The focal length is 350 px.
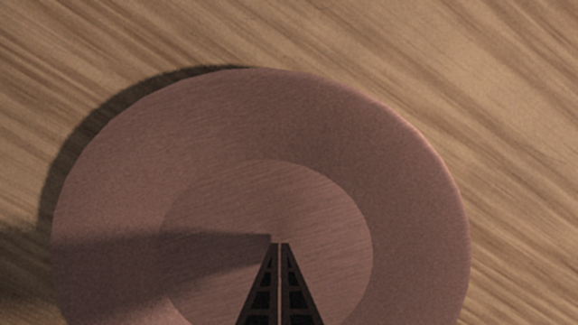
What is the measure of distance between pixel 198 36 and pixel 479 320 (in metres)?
0.207

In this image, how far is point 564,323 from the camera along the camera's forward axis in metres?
0.197

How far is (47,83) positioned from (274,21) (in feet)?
0.338

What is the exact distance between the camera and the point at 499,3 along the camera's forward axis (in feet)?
0.487

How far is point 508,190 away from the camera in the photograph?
17.3 centimetres

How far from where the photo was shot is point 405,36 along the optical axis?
152mm

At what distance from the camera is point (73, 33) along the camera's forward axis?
0.149m

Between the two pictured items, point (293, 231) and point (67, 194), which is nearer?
point (67, 194)

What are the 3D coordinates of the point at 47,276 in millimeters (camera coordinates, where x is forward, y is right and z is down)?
(183, -125, 59)

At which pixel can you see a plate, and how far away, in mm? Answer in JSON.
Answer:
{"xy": [248, 185], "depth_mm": 166}

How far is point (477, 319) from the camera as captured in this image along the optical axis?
0.195 m

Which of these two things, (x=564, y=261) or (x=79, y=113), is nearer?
(x=79, y=113)

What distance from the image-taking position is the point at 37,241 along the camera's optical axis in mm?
177

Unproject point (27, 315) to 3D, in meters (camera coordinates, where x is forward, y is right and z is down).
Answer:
(0.190, -0.141, 0.082)

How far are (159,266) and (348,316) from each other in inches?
4.01

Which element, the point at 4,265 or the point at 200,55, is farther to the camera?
the point at 4,265

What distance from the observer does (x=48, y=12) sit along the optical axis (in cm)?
14.7

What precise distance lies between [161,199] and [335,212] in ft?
0.271
